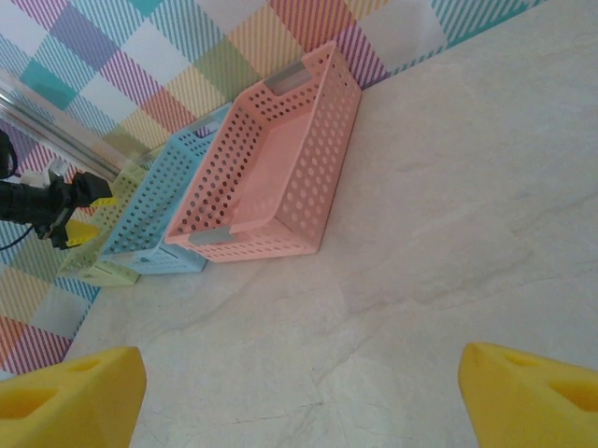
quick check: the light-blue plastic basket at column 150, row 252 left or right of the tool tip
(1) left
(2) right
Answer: 1
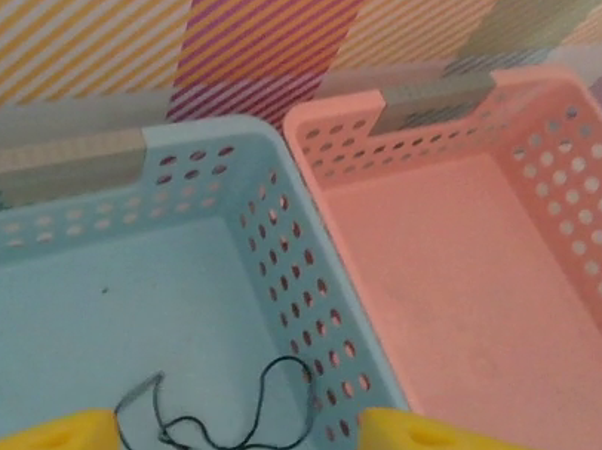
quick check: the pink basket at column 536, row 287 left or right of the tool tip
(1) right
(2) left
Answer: 1
